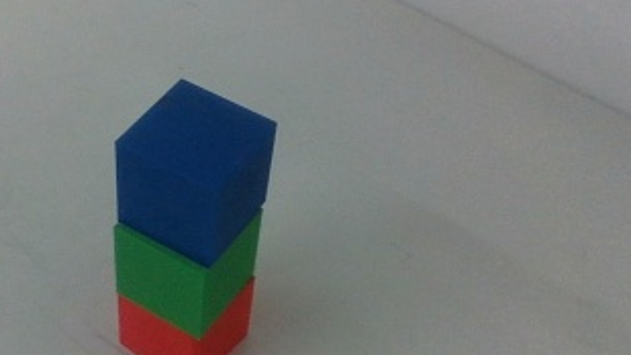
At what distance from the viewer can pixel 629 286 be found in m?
0.57

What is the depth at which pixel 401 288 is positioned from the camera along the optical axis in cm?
54.0

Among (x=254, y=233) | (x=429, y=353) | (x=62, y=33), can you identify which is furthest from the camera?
(x=62, y=33)

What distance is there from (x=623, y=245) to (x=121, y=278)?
321mm

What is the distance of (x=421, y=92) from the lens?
0.67m

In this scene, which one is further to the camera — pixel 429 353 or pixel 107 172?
pixel 107 172

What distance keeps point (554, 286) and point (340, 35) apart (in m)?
0.25

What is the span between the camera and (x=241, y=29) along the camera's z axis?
27.32 inches

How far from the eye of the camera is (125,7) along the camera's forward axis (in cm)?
69.2

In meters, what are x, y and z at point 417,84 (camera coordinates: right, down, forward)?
(0.071, -0.065, 0.677)

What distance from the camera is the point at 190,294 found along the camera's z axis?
1.358 ft

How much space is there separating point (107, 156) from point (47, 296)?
117 mm

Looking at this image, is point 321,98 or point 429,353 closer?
point 429,353

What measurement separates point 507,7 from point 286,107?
182 mm

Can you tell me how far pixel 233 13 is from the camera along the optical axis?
705 mm

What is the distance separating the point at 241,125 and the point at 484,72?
0.34 meters

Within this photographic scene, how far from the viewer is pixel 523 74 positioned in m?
0.70

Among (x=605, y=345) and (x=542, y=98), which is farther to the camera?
(x=542, y=98)

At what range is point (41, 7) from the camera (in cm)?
67.7

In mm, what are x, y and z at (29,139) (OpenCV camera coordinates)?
(-182, -25, 577)

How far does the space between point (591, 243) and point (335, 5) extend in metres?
0.27

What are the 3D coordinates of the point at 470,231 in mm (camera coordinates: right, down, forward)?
(94, 34, 583)

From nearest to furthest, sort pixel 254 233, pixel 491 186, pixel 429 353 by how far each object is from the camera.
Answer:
1. pixel 254 233
2. pixel 429 353
3. pixel 491 186
